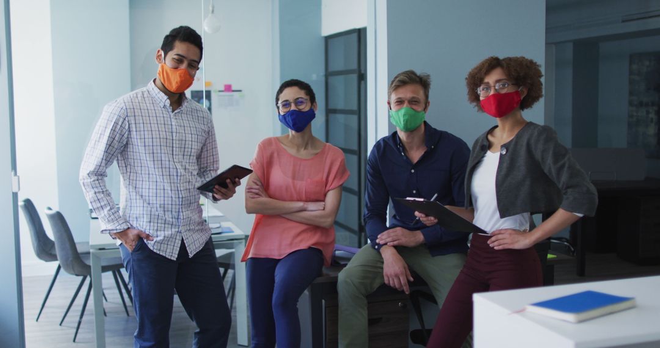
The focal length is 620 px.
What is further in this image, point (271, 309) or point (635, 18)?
point (635, 18)

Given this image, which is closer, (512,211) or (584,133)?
(512,211)

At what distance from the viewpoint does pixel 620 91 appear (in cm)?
692

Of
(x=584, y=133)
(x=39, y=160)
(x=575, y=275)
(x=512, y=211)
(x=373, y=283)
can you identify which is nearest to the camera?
(x=512, y=211)

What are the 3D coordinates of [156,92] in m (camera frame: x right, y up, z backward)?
(-0.70, 0.33, -2.53)

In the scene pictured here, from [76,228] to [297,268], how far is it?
1517mm

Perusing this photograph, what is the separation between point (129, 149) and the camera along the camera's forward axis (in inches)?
96.8

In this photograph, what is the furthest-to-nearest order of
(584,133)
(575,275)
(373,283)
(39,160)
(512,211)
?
(584,133), (575,275), (39,160), (373,283), (512,211)

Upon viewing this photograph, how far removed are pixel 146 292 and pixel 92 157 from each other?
57cm

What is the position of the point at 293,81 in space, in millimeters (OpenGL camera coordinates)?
(-179, 449, -3020)

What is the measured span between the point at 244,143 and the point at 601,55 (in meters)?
4.99

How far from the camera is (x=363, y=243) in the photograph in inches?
150

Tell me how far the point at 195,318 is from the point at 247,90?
1470mm

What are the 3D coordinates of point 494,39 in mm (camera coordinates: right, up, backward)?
(942, 770, -3557)

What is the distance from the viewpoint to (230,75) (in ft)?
11.9

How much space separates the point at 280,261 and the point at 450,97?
139 centimetres

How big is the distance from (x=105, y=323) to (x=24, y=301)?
57 centimetres

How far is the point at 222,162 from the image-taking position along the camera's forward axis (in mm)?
3645

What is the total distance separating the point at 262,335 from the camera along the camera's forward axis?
2.83 metres

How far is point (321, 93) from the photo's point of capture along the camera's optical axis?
12.0ft

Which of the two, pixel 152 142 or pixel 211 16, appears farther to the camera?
pixel 211 16

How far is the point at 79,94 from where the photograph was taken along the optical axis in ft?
11.3

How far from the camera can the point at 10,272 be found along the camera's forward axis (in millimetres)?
3211
